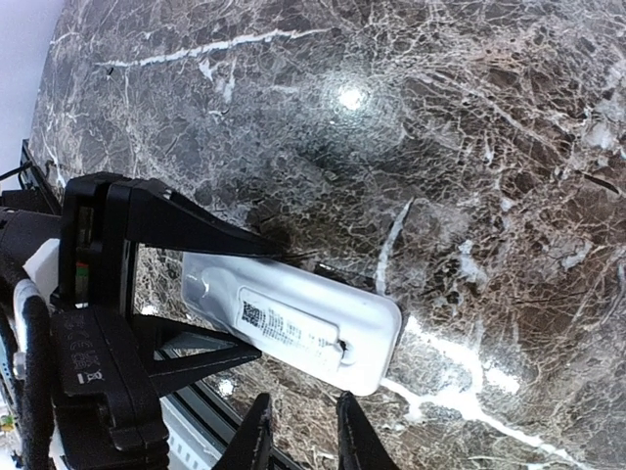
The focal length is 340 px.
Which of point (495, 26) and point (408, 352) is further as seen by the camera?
point (408, 352)

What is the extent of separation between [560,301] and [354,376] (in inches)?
3.76

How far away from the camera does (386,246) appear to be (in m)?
0.147

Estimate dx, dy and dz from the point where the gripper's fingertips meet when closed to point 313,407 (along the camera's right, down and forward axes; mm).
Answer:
(5, 48, 84)

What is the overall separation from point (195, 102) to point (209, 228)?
109mm

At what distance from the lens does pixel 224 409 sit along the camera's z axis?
218 millimetres

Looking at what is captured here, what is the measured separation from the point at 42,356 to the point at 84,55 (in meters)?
0.395

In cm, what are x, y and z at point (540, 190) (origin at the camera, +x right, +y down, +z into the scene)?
(9.4, -1.8, 11.0)

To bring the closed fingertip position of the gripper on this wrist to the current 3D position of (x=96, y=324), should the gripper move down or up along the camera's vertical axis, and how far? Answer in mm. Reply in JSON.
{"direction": "up", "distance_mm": 28}

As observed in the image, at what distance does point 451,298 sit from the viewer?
134mm

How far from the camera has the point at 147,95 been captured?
0.751 feet

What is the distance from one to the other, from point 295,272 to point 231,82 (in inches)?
4.67

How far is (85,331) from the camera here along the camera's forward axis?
0.235 feet

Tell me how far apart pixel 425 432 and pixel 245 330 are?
0.108m

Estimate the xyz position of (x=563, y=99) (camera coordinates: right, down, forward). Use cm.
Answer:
(10.5, -5.5, 9.9)

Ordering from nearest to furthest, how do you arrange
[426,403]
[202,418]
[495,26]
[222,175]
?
1. [495,26]
2. [426,403]
3. [222,175]
4. [202,418]

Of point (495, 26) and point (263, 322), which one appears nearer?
point (495, 26)

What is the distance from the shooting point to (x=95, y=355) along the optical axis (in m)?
0.065

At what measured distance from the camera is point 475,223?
0.126 meters

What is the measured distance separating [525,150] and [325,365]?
126 millimetres

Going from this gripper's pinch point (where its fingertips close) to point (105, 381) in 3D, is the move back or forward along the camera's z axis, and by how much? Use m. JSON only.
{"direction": "back", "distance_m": 0.035}

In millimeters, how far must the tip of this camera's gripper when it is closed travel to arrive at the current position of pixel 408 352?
72

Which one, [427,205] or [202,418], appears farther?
[202,418]

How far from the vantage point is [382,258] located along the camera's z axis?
0.149 metres

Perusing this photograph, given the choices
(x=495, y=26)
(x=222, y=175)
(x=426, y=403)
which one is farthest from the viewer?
(x=222, y=175)

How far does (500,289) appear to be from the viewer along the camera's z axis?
12.2 cm

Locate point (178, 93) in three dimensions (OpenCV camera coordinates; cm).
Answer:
(-8.8, -9.9, 20.9)
